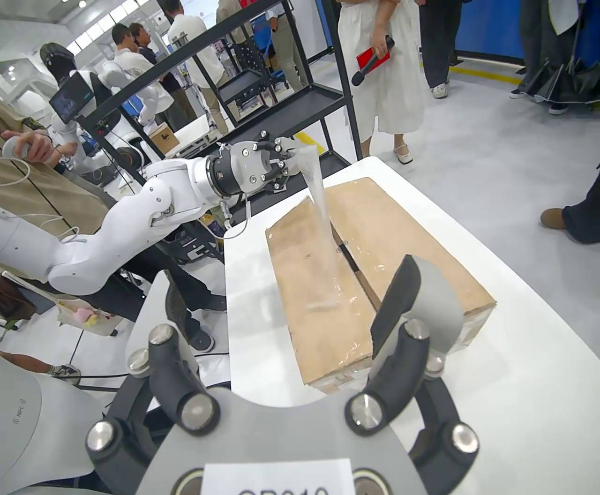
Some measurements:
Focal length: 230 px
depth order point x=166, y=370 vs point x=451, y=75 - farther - point x=451, y=75
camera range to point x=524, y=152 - 128 cm
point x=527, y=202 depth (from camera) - 110 cm
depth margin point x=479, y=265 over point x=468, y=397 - 10 cm
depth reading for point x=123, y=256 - 41 cm
